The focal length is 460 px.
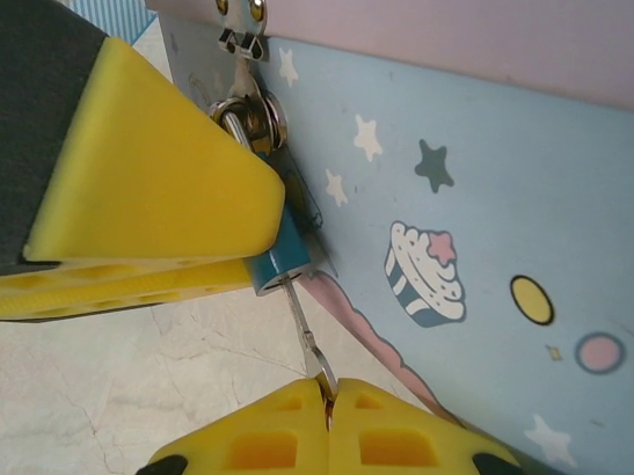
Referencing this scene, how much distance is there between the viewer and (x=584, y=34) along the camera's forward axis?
0.127 feet

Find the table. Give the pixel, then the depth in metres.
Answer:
(60, 394), 0.303 metres

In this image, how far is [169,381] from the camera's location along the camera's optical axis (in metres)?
0.253

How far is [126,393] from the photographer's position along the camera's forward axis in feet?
0.879

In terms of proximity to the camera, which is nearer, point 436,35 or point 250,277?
point 436,35

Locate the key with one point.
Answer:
(304,327)

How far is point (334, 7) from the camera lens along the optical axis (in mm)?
63

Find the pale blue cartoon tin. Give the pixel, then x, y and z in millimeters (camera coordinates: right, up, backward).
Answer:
(511,185), at (21, 5, -48)

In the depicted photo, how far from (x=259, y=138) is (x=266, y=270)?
2.8cm

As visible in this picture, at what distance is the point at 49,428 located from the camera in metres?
0.291

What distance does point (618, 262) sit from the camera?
4.1cm

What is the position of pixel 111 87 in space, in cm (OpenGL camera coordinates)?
(-2.8, 2.1, -6.2)

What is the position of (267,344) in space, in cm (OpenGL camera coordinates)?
(-2.5, -5.4, -22.9)

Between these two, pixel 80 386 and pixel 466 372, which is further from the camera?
pixel 80 386

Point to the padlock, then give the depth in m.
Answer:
[281,257], 0.086 m

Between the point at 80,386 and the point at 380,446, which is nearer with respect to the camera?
the point at 380,446

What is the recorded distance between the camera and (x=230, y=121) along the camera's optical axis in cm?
9.1

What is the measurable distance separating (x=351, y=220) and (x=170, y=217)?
29 millimetres

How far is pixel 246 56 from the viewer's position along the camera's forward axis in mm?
86

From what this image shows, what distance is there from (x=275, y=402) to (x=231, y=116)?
55 millimetres

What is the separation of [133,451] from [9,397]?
6.27 inches
